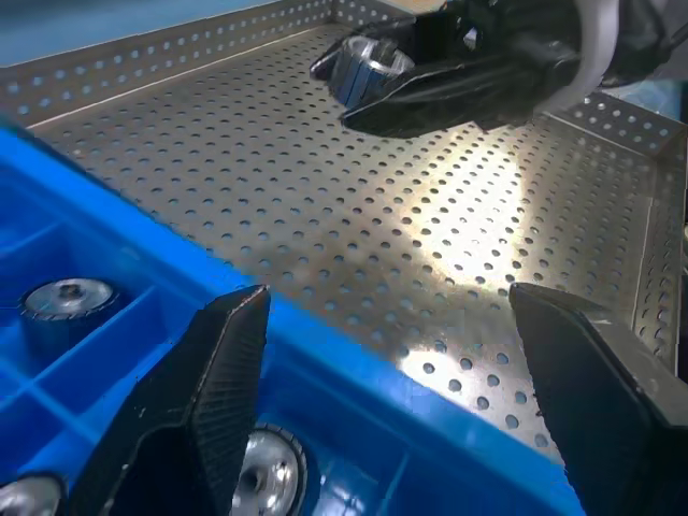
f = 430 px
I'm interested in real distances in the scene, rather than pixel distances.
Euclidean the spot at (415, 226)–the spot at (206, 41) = 263 millimetres
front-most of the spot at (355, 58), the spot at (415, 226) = the spot at (355, 58)
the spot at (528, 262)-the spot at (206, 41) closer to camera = the spot at (528, 262)
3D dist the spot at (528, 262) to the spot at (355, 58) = 178 millimetres
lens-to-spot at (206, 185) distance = 278 millimetres
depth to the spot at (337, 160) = 317 millimetres
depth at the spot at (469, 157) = 353 millimetres
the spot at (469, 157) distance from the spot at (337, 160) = 116 millimetres
